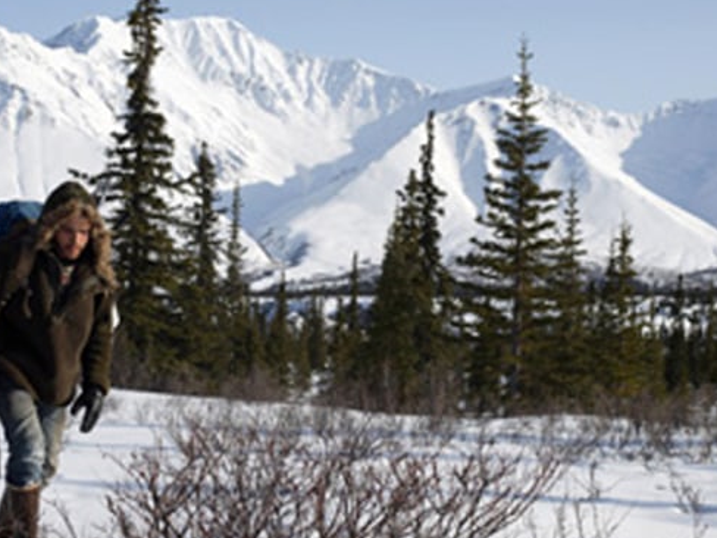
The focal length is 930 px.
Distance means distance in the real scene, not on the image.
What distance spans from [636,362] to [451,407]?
93.6ft

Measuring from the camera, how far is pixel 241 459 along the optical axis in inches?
172

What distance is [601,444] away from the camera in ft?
34.1

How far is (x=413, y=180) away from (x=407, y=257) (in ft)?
9.08

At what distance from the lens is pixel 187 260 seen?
2379 cm

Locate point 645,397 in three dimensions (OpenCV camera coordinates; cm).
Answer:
(381, 171, 1274)

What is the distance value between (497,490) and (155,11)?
69.8 feet

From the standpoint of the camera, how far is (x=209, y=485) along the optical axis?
519 centimetres

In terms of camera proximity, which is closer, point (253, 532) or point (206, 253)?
point (253, 532)

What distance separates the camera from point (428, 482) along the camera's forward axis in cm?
415

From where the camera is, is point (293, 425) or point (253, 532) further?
point (293, 425)

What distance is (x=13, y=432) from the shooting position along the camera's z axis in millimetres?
3988

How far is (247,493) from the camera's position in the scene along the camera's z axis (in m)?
4.13

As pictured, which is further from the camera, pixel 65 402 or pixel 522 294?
pixel 522 294

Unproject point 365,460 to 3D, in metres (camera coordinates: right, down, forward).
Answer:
(0.04, 1.29, 6.27)

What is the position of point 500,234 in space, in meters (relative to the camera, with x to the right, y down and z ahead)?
(3.94, -0.96, 26.45)

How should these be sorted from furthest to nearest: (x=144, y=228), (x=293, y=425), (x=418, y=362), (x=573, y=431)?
(x=418, y=362) → (x=144, y=228) → (x=573, y=431) → (x=293, y=425)

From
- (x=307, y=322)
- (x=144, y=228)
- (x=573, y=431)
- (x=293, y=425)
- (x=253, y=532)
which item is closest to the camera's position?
(x=253, y=532)

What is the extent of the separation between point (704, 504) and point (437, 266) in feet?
87.0

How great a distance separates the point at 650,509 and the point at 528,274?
1993 centimetres

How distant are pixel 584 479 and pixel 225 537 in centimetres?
456

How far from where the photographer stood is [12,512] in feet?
12.9

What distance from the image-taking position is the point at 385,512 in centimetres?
393
